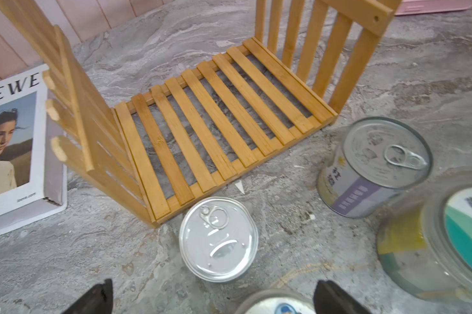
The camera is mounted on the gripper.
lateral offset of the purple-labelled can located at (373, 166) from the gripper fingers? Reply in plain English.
Best guess: 14.8 cm to the right.
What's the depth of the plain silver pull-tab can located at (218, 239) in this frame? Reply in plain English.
Estimated at 20.7 cm.
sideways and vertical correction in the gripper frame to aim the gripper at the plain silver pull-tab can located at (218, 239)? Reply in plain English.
It's 0.4 cm to the right and 6.3 cm down in the gripper's frame.
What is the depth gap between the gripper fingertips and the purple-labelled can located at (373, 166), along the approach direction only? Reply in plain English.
Roughly 11.5 cm ahead of the tips.
